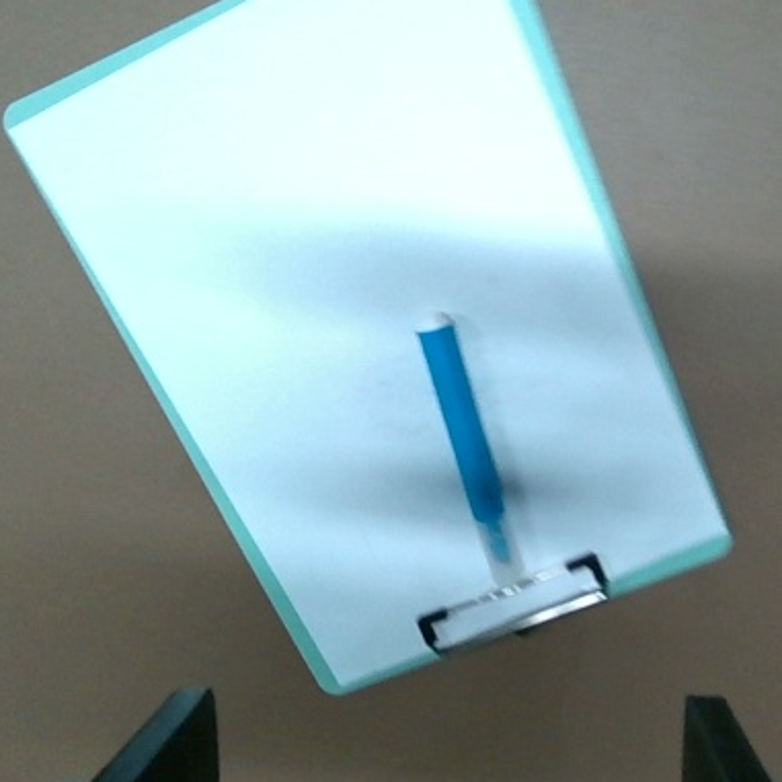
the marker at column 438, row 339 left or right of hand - Left
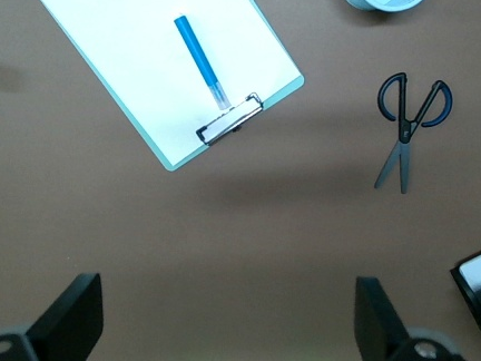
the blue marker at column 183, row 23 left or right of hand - Left
